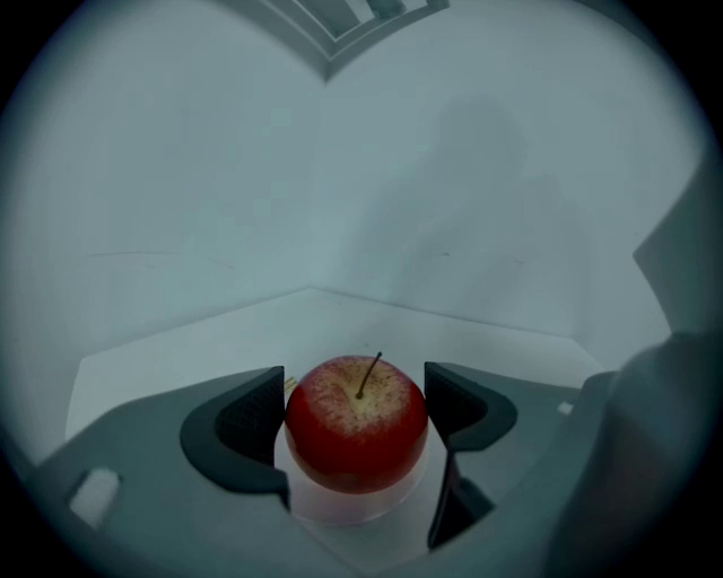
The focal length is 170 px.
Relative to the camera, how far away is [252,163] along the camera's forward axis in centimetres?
31.7

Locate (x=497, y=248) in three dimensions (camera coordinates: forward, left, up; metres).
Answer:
(0.339, -0.325, 0.091)

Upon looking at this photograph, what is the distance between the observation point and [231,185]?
0.290 meters

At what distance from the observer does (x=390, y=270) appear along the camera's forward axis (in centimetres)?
46.4

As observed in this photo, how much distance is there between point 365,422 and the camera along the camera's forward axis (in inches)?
2.97

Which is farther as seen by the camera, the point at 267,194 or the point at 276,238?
the point at 276,238

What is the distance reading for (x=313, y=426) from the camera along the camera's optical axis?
2.95 inches

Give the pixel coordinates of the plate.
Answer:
[350,505]

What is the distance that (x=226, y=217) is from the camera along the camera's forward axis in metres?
0.303

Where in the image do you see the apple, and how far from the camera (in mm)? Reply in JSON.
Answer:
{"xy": [357, 436], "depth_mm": 70}

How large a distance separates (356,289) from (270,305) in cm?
24.9

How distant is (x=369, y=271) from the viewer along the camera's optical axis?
0.490 meters

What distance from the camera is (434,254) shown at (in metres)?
0.407

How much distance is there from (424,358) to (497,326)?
264mm

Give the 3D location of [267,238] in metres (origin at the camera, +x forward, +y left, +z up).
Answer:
(0.417, 0.254, 0.130)

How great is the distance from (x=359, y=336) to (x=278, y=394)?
8.65 inches

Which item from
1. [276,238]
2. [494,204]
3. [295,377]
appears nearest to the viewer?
[295,377]

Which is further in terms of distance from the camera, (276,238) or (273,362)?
(276,238)

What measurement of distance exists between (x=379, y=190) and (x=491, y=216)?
0.973 feet
